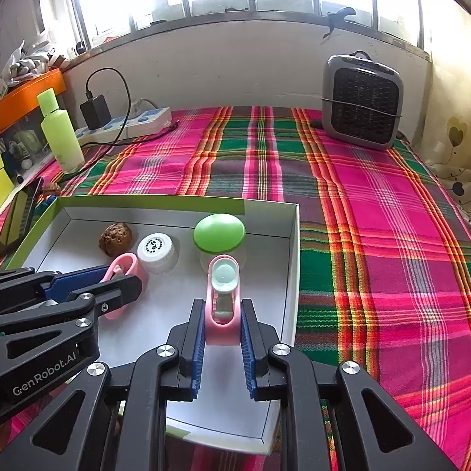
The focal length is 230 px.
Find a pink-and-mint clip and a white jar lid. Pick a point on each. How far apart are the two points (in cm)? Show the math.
Pink-and-mint clip: pixel (222, 304), depth ≈ 11.5 cm
White jar lid: pixel (156, 252), depth ≈ 15.5 cm
Difference across the image ≈ 5.2 cm
Depth difference = 15.5 - 11.5 = 4.0 cm
Total distance = √(difference across the image² + depth difference²) = √(5.2² + 4.0²) = 6.6 cm
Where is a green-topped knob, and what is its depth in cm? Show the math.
Pixel: (218, 233)
Edges: (193, 234), (245, 234)
Apparent span = 245 - 193 = 52 px
Physical span ≈ 3.3 cm
Distance from the camera = focal length × physical span / apparent span = 230 × 3.3 / 52 = 14.6 cm
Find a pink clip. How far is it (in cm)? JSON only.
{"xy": [127, 263], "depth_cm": 15.7}
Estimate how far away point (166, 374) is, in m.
0.070
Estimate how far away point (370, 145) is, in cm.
25.0
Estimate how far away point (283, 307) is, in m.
0.139
